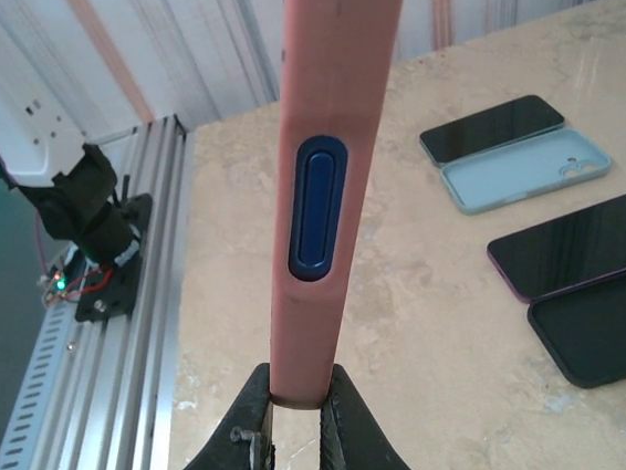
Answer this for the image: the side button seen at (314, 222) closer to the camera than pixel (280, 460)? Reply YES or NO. YES.
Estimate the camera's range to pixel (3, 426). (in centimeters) 41.3 cm.
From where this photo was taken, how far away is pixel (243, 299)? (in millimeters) 445 mm.
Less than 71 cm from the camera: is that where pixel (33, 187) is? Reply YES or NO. YES.
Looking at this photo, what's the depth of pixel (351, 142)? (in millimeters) 62 mm.
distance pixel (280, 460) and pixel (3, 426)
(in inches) 11.6 in.
